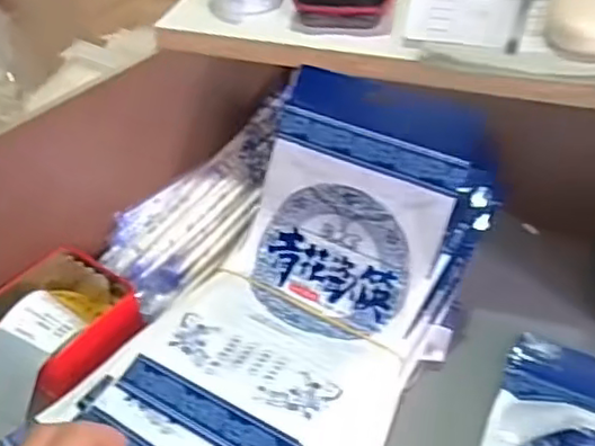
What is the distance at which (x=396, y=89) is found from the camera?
21.24 inches

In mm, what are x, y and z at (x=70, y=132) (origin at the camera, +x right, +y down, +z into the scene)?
(-177, -70, 540)

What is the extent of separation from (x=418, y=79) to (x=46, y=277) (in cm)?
33.5

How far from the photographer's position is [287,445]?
1.451 ft

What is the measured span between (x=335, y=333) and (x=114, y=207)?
0.230 meters

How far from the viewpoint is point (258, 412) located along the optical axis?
1.500ft

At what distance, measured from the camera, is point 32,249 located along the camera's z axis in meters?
0.559

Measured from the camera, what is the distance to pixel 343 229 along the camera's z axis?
0.549 meters

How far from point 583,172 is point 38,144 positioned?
0.480m

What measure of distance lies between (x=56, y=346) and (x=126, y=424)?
0.281ft

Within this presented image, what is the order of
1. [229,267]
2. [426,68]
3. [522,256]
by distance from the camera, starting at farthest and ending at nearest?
[522,256] → [229,267] → [426,68]

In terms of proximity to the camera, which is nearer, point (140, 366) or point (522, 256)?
point (140, 366)

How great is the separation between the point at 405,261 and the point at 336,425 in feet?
0.444

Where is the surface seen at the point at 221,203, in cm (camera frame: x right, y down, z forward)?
(-6.9, -1.7, 63.1)

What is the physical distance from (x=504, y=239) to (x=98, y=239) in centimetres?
38.0

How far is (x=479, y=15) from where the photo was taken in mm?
574

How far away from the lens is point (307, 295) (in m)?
0.551

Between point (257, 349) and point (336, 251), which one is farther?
point (336, 251)

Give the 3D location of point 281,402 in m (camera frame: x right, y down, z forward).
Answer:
(-0.011, 0.120, 0.462)

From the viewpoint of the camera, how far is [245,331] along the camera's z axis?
0.509m

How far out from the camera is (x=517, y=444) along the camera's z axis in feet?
1.619

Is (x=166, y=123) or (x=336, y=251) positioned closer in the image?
(x=336, y=251)

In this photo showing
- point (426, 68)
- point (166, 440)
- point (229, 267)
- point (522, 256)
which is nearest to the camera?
point (166, 440)
